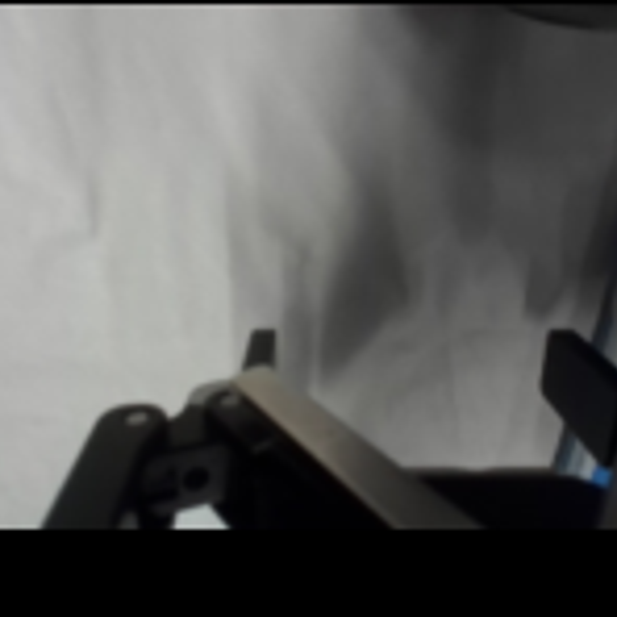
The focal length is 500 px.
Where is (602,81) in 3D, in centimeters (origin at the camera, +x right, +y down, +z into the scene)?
(8.9, -6.9, 14.8)

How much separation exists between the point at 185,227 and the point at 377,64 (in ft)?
0.300

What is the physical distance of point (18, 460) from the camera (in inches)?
10.15

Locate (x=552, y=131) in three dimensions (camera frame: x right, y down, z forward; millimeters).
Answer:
(77, -56, 156)

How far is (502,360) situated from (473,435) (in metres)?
0.034

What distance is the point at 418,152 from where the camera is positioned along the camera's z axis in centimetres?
16.6

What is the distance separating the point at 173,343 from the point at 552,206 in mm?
154

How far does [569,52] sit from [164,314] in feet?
0.563

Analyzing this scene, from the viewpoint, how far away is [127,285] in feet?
0.682

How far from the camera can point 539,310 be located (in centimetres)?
17.8

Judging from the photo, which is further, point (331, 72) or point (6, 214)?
point (6, 214)

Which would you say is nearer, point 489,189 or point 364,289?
point 489,189

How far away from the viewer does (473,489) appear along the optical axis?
0.086 m

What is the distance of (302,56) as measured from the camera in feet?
0.531

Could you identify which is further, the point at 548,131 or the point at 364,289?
the point at 364,289

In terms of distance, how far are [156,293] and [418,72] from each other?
5.11 inches

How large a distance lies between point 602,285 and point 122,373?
19.3cm

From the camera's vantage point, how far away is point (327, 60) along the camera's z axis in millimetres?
161

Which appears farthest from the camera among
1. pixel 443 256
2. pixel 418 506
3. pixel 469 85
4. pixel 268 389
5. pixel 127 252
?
pixel 127 252

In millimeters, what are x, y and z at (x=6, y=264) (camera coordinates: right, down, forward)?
(-130, -19, 216)

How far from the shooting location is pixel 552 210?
0.165 metres

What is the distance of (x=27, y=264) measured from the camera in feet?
0.702

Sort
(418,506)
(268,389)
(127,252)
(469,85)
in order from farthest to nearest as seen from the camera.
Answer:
(127,252) > (469,85) > (268,389) > (418,506)
